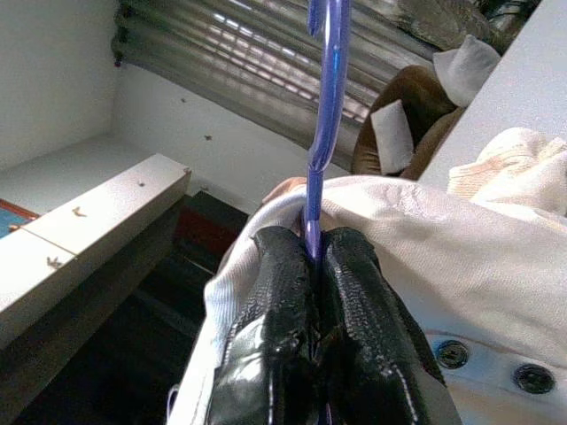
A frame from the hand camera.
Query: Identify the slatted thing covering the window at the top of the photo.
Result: window blinds
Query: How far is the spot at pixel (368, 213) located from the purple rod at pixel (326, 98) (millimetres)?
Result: About 55 mm
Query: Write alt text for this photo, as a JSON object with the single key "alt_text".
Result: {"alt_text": "A tilted indoor view of black gripper fingers against a purple hanger and a cream garment with dark snap buttons, with blinds and a brown seat with pale cushions behind."}
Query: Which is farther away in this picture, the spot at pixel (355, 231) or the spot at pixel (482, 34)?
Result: The spot at pixel (482, 34)
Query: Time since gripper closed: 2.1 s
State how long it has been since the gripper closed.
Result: The gripper closed 2.1 s ago.
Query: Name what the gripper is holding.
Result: a purple plastic hanger
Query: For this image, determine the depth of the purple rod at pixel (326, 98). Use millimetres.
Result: About 71 mm
